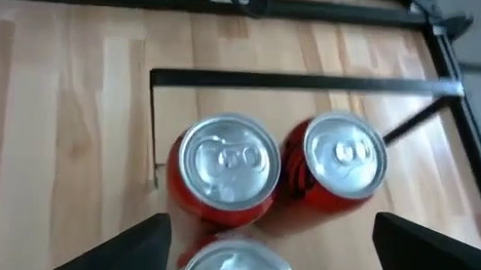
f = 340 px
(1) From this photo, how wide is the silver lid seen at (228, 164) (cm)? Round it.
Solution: That'd be about 5 centimeters.
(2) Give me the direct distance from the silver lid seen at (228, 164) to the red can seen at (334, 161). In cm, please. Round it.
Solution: Looks like 6 centimeters.
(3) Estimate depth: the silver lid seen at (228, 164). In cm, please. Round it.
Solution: It's 17 centimeters away.
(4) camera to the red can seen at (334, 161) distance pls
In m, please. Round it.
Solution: Around 0.19 meters.
